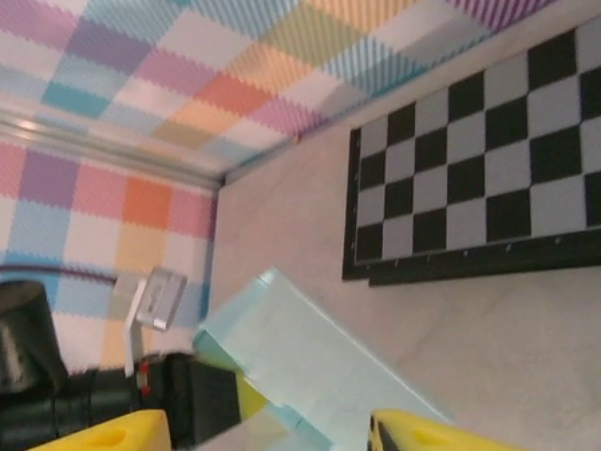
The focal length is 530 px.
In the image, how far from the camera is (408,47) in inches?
23.26

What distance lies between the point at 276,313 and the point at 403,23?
43.3 cm

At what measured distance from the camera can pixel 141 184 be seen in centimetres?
95.0

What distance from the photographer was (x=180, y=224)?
98.4 centimetres

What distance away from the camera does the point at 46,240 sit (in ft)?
2.739

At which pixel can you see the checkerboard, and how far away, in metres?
[505,145], 0.449 metres

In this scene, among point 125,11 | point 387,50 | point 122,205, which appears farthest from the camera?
point 122,205

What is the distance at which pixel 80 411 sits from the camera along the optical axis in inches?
13.45

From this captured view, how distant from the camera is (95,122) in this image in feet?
2.719

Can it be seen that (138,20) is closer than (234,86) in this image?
Yes

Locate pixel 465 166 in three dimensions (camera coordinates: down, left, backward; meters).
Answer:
(-0.052, -0.144, -0.477)

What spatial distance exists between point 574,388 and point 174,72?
21.81 inches

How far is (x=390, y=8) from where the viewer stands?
532 millimetres

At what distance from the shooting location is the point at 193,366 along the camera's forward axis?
0.356 metres

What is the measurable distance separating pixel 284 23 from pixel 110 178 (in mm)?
498

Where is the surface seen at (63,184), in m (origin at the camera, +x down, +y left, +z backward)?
(-0.071, 0.403, -0.867)

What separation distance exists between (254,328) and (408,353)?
14.29 inches
